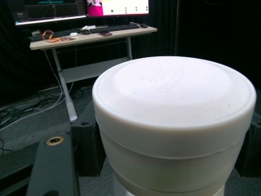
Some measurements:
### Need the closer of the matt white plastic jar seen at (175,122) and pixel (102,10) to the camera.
The matt white plastic jar seen at (175,122)

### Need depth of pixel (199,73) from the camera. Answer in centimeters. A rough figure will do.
7 cm

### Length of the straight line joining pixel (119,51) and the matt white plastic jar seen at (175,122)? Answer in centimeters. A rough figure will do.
186 cm

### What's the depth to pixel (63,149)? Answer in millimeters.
66 mm

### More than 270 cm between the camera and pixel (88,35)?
No

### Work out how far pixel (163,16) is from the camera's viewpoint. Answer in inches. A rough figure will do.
77 in

